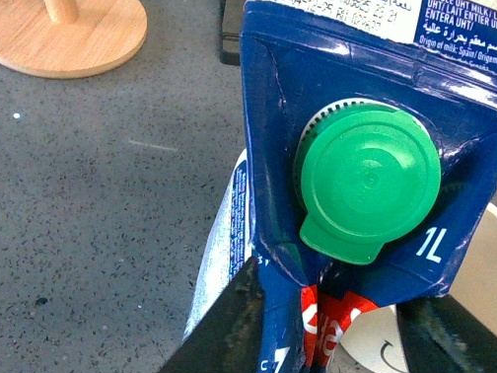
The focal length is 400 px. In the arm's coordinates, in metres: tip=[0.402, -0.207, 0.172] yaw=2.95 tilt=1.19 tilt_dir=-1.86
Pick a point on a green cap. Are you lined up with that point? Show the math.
Green cap: pixel (369, 181)
Spot straight below the gripper: (320, 261)
Error right in the picture ≈ -0.001 m
Error up in the picture ≈ 0.003 m
Picture right, in the arm's axes = (cos(yaw), sin(yaw)) = (cos(2.95), sin(2.95)) = (-0.982, 0.190)
Picture up, in the arm's axes = (-sin(yaw), cos(yaw)) = (-0.190, -0.982)
Move = error right · picture right + error up · picture up = -0.001 · (-0.982, 0.190) + 0.003 · (-0.190, -0.982) = (0.000, -0.003) m
New position = tip + move = (0.402, -0.207) + (0.000, -0.003) = (0.402, -0.210) m
Distance to move = √(0.000² + (-0.003)²) = 0.003 m
Lined up (within 0.02 m)? 0.003 < 0.02, so yes
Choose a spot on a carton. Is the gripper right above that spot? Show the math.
Carton: pixel (365, 93)
Spot straight below the gripper: (320, 261)
Error right in the picture ≈ -0.004 m
Error up in the picture ≈ 0.019 m
Picture right, in the arm's axes = (cos(yaw), sin(yaw)) = (cos(2.95), sin(2.95)) = (-0.982, 0.190)
Picture up, in the arm's axes = (-sin(yaw), cos(yaw)) = (-0.190, -0.982)
Move = error right · picture right + error up · picture up = -0.004 · (-0.982, 0.190) + 0.019 · (-0.190, -0.982) = (0.000, -0.019) m
New position = tip + move = (0.402, -0.207) + (0.000, -0.019) = (0.402, -0.226) m
Distance to move = √(0.000² + (-0.019)²) = 0.019 m
Lined up (within 0.02 m)? 0.019 < 0.02, so yes
